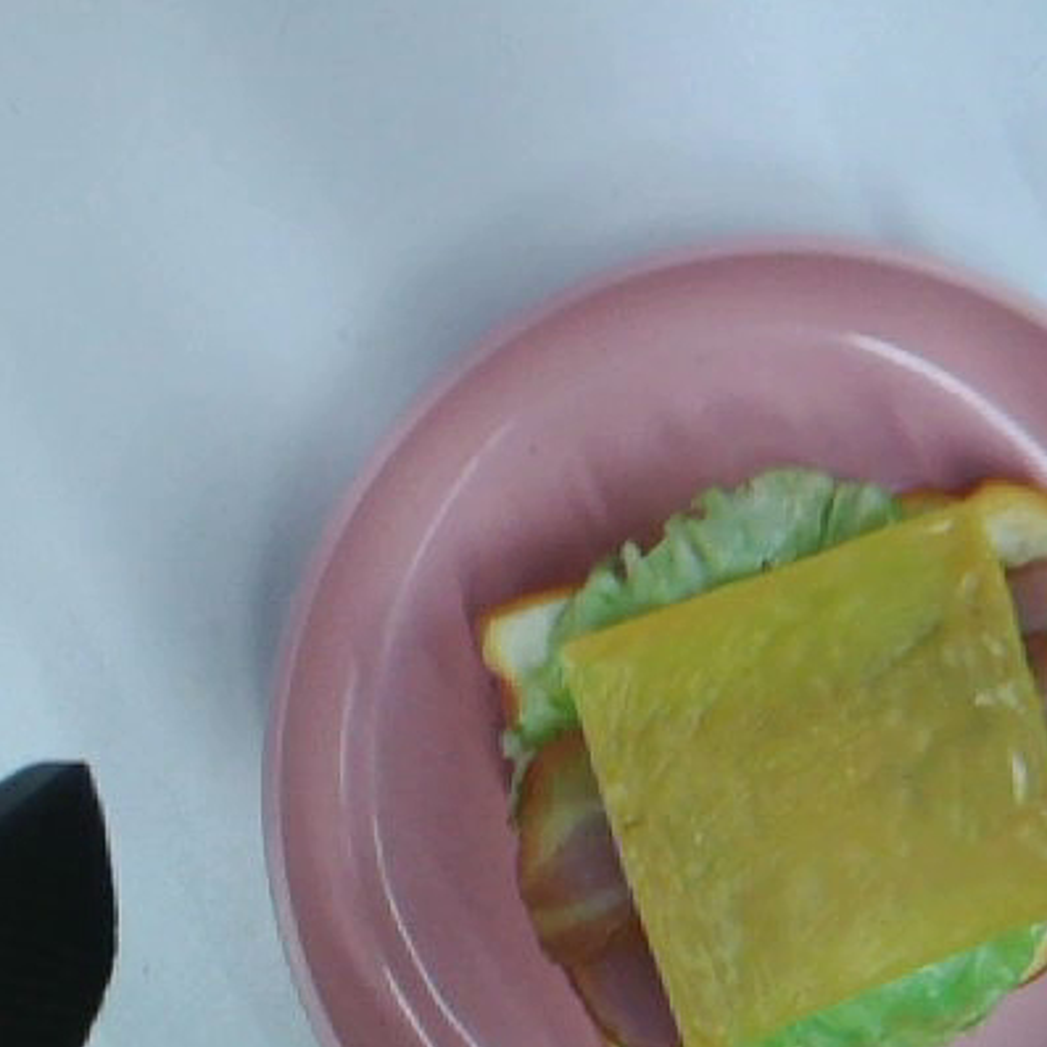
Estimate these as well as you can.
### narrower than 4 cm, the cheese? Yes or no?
no

